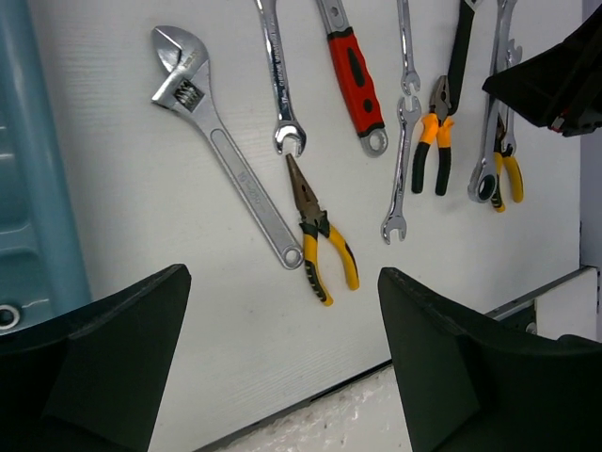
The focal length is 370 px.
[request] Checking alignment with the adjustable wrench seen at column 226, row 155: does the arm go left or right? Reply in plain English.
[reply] With respect to the fingers, the adjustable wrench seen at column 226, row 155 is located on the left.
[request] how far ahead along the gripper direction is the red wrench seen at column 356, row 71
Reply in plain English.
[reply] Only counting the approach direction, the red wrench seen at column 356, row 71 is forward of the fingertip plane by 27.9 centimetres.
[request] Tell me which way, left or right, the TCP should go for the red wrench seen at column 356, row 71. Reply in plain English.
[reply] In this image, the red wrench seen at column 356, row 71 sits on the gripper's right.
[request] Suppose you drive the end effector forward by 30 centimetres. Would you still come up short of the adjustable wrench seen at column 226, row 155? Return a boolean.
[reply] False
